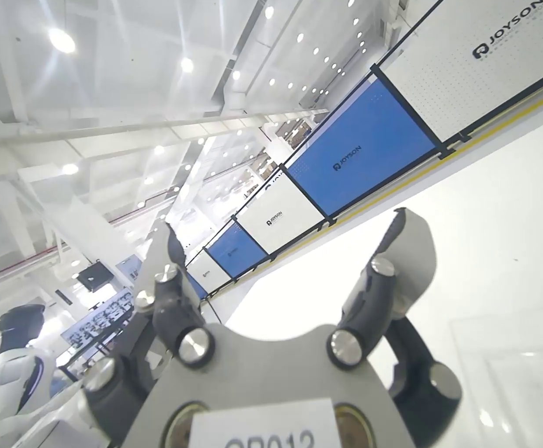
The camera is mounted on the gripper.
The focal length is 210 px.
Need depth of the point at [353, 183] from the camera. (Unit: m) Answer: 2.32 metres
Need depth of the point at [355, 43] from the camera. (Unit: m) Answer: 8.88 metres
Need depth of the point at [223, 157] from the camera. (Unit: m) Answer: 9.00 metres
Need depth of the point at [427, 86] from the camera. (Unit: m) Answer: 1.59 metres
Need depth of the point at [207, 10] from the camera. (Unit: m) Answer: 5.11 metres
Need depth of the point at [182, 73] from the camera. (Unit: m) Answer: 5.92 metres
